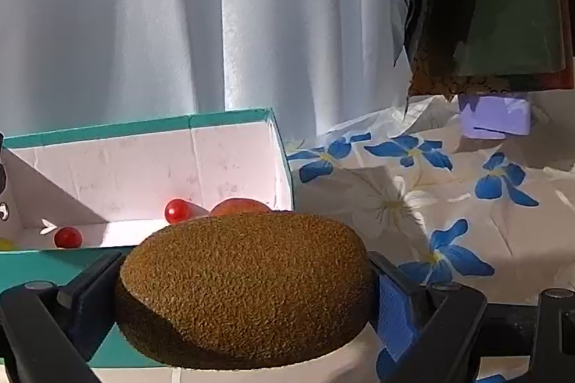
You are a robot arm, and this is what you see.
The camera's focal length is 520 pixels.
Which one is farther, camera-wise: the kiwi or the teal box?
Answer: teal box
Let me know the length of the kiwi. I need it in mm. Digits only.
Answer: 60
